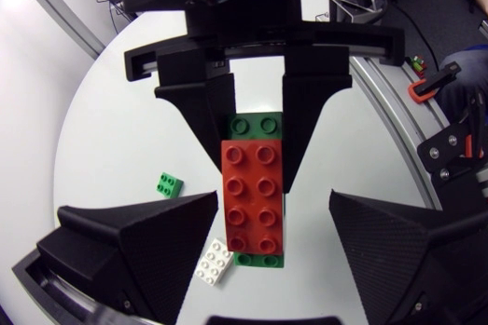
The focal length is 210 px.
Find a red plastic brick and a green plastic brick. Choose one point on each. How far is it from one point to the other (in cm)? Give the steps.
Red plastic brick: at (255, 199), depth ≈ 10.3 cm
Green plastic brick: at (257, 127), depth ≈ 11.4 cm
Offset across the image ≈ 3.7 cm
Depth offset = 11.4 - 10.3 = 1.1 cm
Total distance = √(offset across the image² + depth offset²) = √(3.7² + 1.1²) = 3.9 cm
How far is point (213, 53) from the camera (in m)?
0.100
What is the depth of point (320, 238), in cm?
23.7
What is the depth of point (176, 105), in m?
0.099
